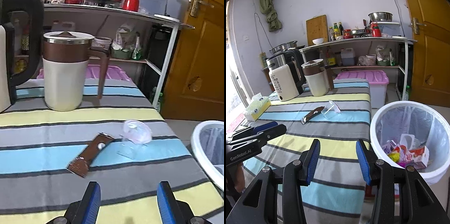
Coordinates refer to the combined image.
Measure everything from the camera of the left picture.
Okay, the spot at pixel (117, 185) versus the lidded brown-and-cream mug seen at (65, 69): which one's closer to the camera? The spot at pixel (117, 185) is closest.
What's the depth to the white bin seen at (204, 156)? Depth: 266 mm.
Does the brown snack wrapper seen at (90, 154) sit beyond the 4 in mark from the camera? Yes.
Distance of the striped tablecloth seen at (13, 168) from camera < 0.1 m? No.
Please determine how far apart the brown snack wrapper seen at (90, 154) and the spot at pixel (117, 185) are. Around 54 mm.
